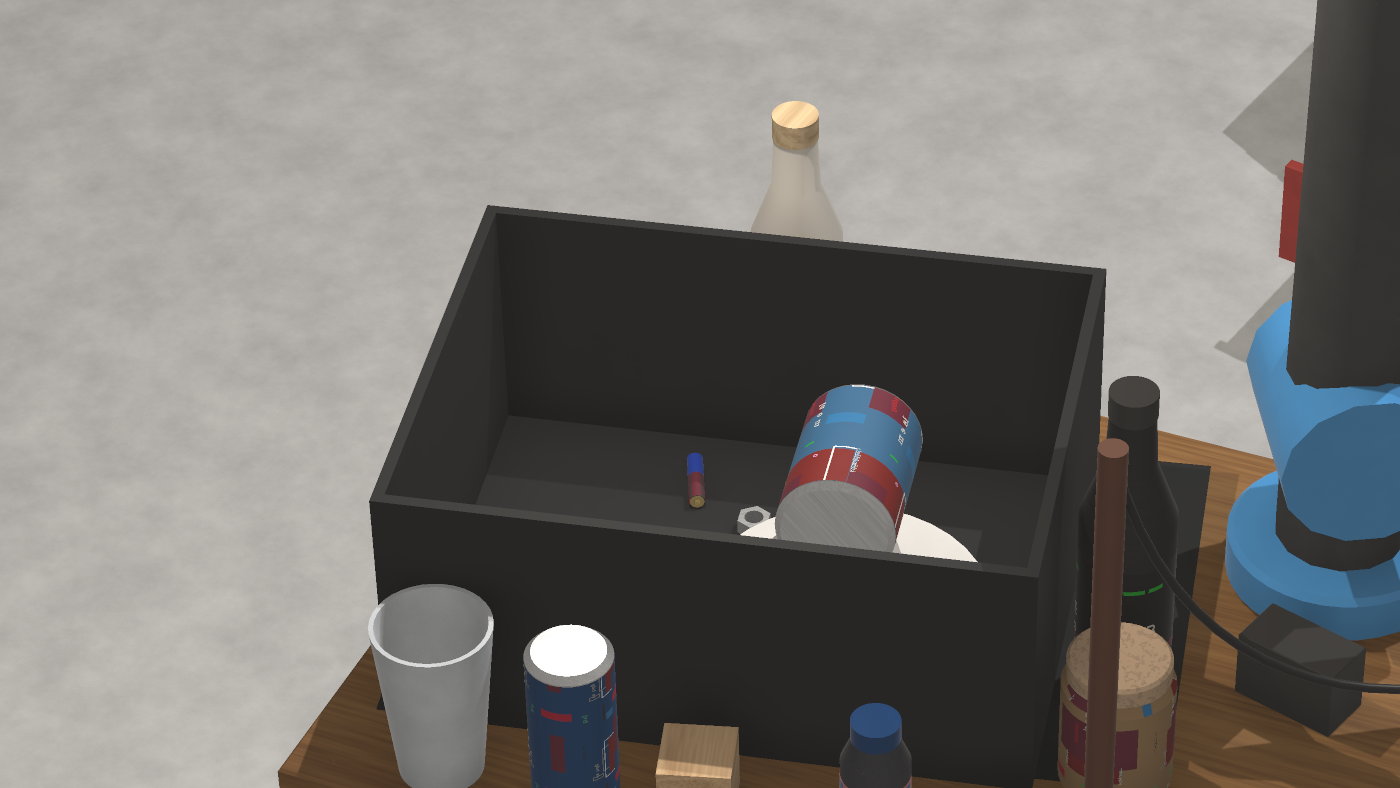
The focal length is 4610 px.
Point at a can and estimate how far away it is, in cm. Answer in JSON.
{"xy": [851, 470], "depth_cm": 276.5}
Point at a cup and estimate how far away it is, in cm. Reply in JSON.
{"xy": [435, 681], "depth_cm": 271.0}
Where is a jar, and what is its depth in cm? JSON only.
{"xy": [1135, 711], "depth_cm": 270.4}
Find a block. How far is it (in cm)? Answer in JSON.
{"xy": [1304, 653], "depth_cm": 279.1}
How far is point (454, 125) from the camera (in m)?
4.630
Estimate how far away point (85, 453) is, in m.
4.237
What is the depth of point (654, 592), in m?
2.732
